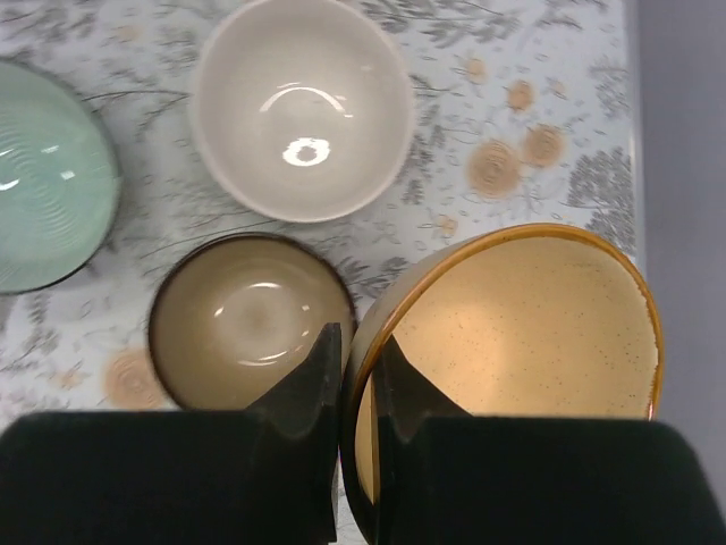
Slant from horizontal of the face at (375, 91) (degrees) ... 75
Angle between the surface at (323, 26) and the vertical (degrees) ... 16
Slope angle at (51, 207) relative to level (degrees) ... 7
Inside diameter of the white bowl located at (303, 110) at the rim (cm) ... 10.6
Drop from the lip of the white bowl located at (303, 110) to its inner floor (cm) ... 5.9
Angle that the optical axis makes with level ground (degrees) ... 78
